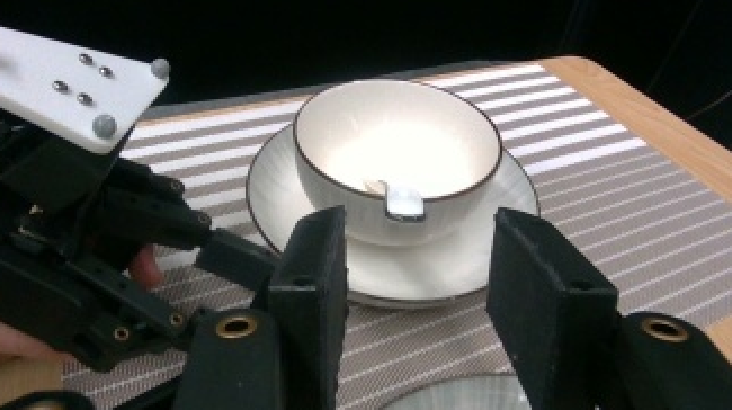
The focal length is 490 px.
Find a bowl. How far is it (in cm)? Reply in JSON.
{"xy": [399, 149], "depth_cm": 32.0}
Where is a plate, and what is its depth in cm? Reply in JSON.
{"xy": [402, 278], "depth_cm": 28.0}
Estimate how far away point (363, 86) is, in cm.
30.6
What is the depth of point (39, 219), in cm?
17.6
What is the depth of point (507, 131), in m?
0.414
